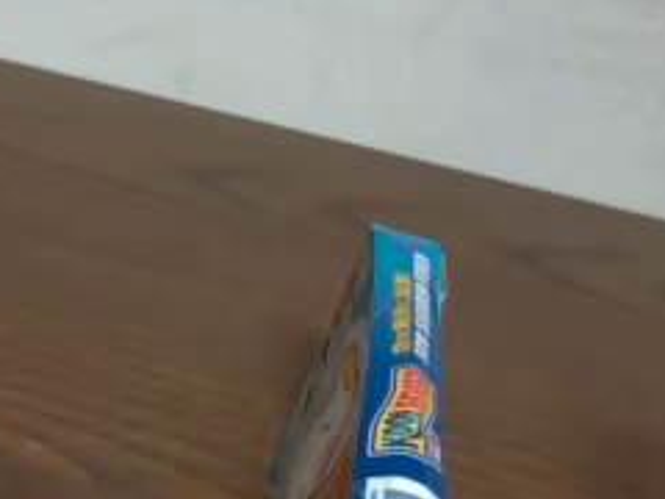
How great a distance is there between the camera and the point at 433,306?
0.272 meters

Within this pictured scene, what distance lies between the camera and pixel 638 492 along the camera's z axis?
1.305 ft

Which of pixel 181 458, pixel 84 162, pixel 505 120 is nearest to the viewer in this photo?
pixel 181 458

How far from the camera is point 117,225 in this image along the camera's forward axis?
461 millimetres

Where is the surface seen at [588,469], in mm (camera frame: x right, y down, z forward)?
(106, 93, 401)

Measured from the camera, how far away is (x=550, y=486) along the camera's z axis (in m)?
0.384

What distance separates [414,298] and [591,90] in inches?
15.43

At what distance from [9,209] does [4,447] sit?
16.8 centimetres

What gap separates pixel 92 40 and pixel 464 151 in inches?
10.37

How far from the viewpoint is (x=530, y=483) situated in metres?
0.382

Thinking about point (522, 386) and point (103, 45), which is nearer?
point (522, 386)

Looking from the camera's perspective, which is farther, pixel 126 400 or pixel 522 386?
pixel 522 386

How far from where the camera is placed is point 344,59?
23.64 inches

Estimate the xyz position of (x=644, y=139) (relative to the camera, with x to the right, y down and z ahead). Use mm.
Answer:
(203, -73, 634)

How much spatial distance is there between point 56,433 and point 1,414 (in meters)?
0.023

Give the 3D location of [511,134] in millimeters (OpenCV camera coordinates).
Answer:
(117, -78, 630)

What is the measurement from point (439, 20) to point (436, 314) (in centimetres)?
36.1

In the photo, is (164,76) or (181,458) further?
(164,76)

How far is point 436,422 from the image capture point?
0.744 feet

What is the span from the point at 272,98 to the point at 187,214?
0.508 feet

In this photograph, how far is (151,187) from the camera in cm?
50.5

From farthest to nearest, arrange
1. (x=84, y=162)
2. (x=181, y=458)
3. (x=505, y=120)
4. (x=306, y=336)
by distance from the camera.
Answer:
(x=505, y=120) → (x=84, y=162) → (x=306, y=336) → (x=181, y=458)

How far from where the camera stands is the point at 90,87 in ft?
1.966
